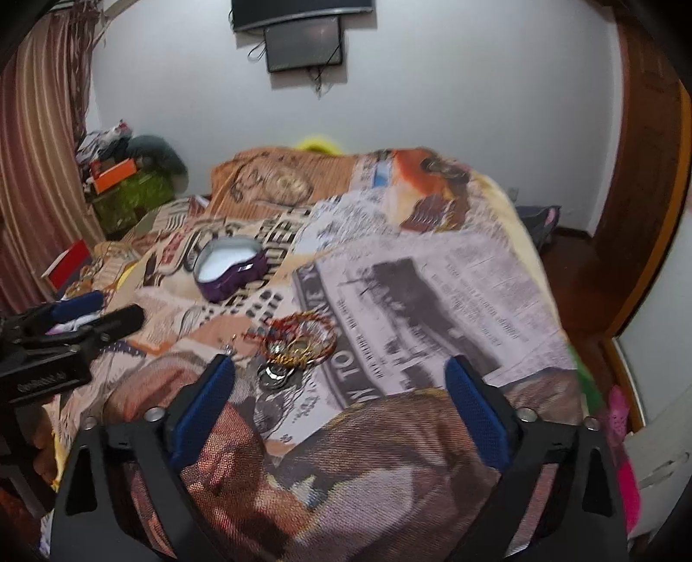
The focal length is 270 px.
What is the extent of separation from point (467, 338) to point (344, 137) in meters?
1.404

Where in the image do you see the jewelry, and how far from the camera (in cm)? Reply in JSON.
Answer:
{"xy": [299, 346], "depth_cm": 20.5}

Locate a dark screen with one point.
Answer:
(305, 43)

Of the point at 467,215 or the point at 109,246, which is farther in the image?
the point at 109,246

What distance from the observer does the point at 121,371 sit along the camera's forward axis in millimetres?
212

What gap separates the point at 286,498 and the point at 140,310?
150 millimetres

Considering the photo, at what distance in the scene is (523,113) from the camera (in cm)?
101.2

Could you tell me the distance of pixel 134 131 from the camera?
1252 mm

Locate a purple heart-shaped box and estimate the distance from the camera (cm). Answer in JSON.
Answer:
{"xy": [229, 270], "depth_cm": 31.0}

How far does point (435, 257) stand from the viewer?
1.046 feet

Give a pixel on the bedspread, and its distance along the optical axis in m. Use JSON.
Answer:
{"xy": [433, 303], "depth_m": 0.257}

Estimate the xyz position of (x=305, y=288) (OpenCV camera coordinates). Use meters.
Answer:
(-0.031, 0.003, 0.263)

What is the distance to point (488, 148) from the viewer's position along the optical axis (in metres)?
1.216

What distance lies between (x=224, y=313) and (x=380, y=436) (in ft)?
0.604

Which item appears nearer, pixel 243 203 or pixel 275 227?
pixel 275 227

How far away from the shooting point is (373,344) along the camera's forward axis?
0.204 m

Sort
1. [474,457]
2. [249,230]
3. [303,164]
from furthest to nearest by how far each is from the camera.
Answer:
1. [303,164]
2. [249,230]
3. [474,457]

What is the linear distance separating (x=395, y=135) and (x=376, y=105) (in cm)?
20.0

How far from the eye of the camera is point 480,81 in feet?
3.156

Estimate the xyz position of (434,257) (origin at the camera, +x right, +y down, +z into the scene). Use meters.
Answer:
(0.121, -0.035, 0.318)

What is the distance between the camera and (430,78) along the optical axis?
3.335 feet
